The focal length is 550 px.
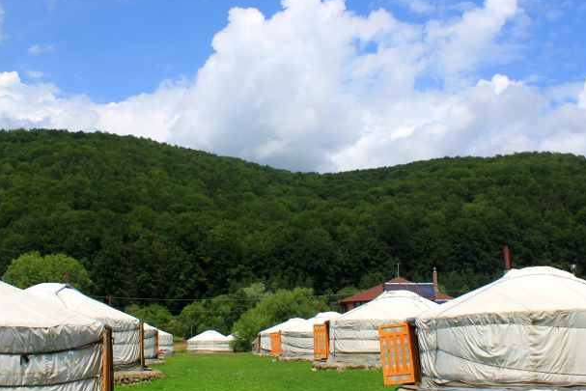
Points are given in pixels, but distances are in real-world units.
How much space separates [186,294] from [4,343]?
52767 millimetres

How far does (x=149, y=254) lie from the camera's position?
187 feet

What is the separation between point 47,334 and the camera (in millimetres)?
6337

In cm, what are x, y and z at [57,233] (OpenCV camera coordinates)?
(-2407, 387, 5512)

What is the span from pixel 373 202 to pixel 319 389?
5807cm

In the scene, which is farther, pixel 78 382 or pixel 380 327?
pixel 380 327

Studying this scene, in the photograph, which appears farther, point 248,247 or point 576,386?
point 248,247

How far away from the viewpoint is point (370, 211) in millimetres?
65649

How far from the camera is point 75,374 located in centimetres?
662

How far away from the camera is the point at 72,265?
47824mm

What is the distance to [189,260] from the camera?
5853 centimetres

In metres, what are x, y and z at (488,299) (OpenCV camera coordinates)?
(3.47, 1.85, 9.77)

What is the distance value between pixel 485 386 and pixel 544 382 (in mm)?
910

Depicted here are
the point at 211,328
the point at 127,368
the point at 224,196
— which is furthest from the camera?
the point at 224,196

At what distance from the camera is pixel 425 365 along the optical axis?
34.1 feet

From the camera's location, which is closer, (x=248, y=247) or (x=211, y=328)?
(x=211, y=328)

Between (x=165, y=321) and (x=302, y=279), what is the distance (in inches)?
671

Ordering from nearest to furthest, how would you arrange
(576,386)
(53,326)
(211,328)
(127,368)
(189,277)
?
1. (53,326)
2. (576,386)
3. (127,368)
4. (211,328)
5. (189,277)

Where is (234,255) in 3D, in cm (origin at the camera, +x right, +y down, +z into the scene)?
(-650, 661, 5987)

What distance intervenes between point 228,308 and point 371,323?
32.2 metres

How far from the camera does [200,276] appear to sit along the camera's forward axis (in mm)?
58807

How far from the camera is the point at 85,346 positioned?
684cm

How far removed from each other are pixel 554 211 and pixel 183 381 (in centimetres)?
5480
